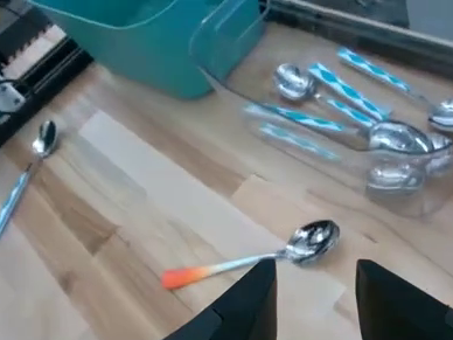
Is the pixel column number of the teal-and-white handle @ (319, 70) higher than that of the image's centre column?
A) yes
B) no
A
A crop window starts centred on the image; to move it farther from the teal-and-white handle, should it slide right or left?
A) left
B) right
A
If one arm comes in from the left edge of the photo and another from the right, which arm is nearer to the teal bin @ (132, 33), left or right?
A) left
B) right
A
